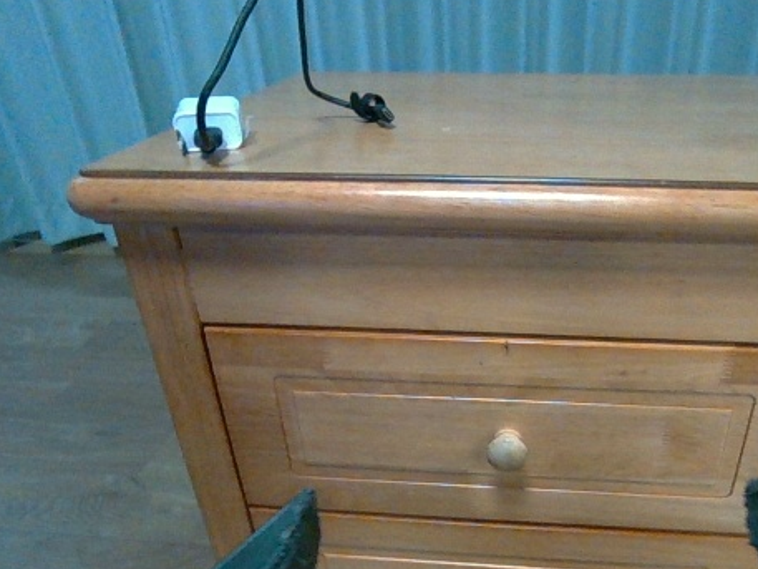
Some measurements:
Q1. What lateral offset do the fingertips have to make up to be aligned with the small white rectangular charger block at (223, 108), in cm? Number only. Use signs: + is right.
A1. -15.2

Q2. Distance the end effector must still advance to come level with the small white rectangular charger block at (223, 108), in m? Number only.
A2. 0.322

